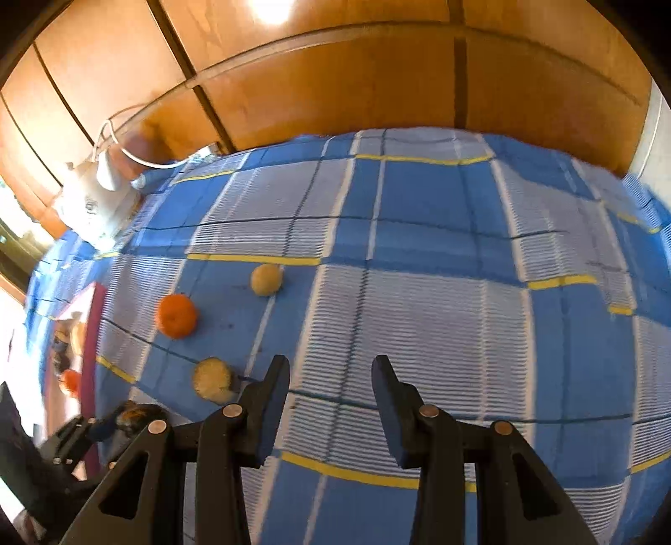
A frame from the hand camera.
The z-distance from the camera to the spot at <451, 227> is 20.7 cm.
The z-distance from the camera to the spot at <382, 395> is 9.7 cm.
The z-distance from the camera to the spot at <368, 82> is 26.0 cm.
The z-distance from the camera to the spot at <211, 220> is 28.8 cm.
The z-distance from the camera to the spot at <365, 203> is 24.1 cm.
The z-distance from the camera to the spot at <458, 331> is 16.6 cm.
